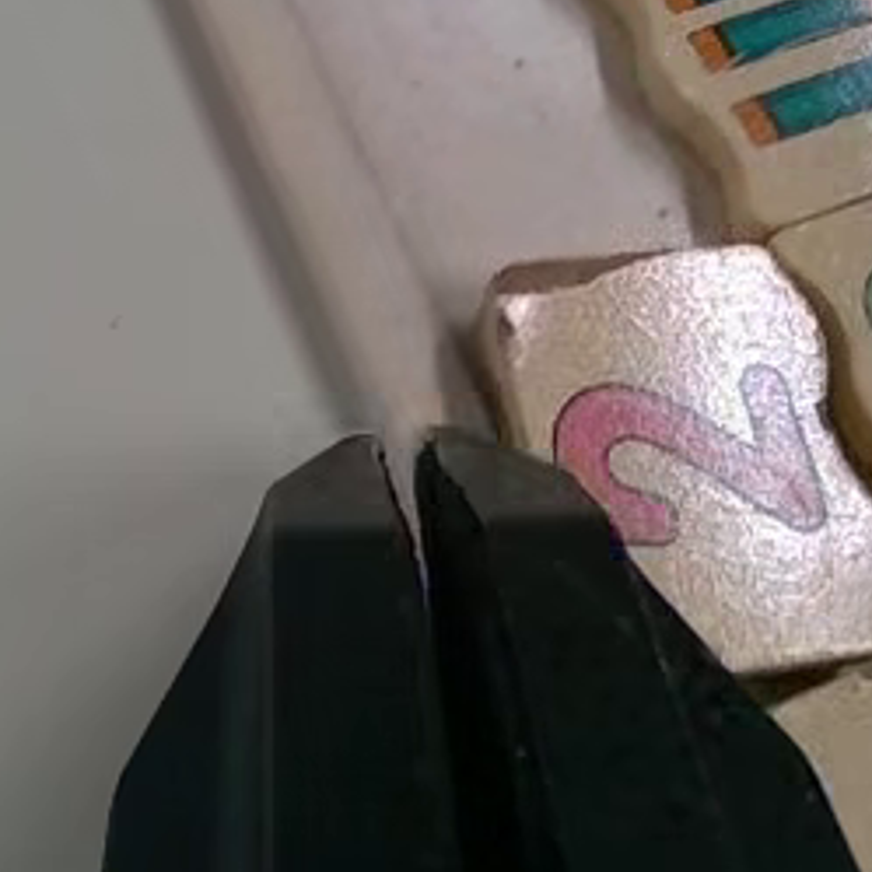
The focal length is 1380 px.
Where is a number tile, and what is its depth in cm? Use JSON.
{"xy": [667, 372], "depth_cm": 11.5}
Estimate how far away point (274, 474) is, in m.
0.114
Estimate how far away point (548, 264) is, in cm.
12.1
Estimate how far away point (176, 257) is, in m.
0.122
